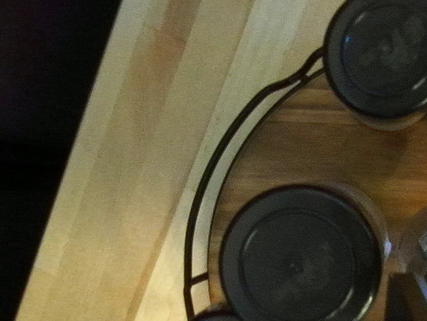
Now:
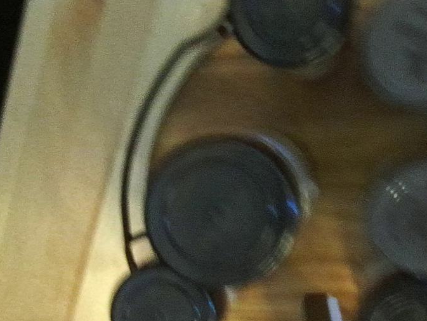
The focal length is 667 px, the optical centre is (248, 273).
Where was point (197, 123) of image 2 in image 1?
[269, 170]
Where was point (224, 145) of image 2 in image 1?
[309, 193]
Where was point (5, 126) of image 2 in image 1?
[74, 155]
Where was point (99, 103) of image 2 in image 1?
[171, 141]
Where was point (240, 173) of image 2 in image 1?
[321, 223]
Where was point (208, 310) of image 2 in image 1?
out of view
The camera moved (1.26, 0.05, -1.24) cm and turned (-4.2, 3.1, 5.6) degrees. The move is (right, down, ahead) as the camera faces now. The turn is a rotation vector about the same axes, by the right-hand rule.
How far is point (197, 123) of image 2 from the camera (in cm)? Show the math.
Same point in image 1: (269, 170)
Lens distortion: small
Corrected for the turn = (269, 170) rotated by (4.2, -3.1, -5.6) degrees = (220, 120)
Parallax in x = 220 - 197 = 23 px
Pixels from centre = 220 - 248 = -28 px
Depth = (focal length * move right - pixels from centre * move ahead) / parallax = (667 * 1.26 - (-28) * (-1.24)) / 23 = (840.42 - 34.72) / 23 = 805.7 / 23 = 35.0 cm
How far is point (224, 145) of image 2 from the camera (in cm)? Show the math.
Same point in image 1: (309, 193)
Lens distortion: small
Corrected for the turn = (309, 193) rotated by (4.2, -3.1, -5.6) degrees = (263, 139)
Parallax in x = 263 - 224 = 39 px
Pixels from centre = 263 - 248 = 15 px
Depth = (focal length * move right - pixels from centre * move ahead) / parallax = (667 * 1.26 - 15 * (-1.24)) / 39 = (840.42 - (-18.6)) / 39 = 859.02 / 39 = 22.0 cm
